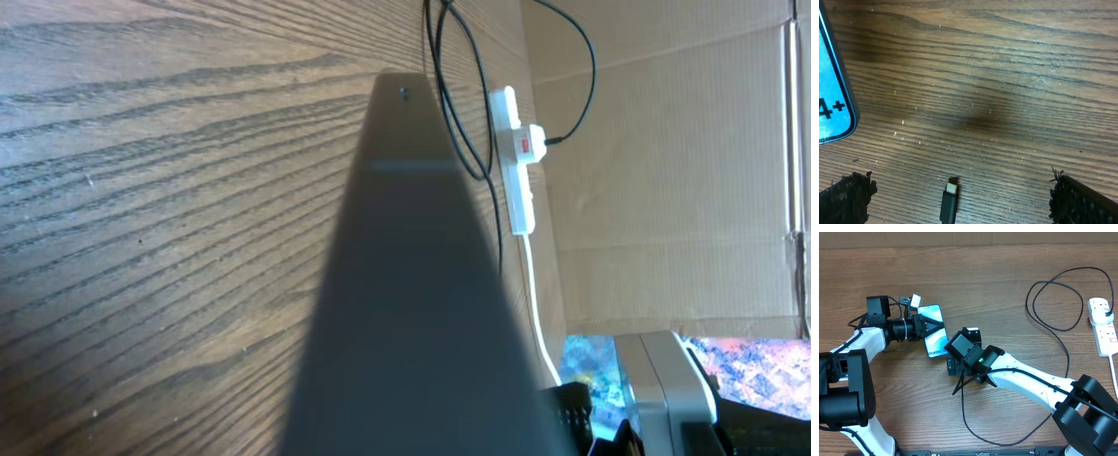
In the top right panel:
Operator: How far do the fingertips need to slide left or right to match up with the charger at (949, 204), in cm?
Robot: Left 1.1cm
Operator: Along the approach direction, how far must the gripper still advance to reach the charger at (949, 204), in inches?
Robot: 1.2in
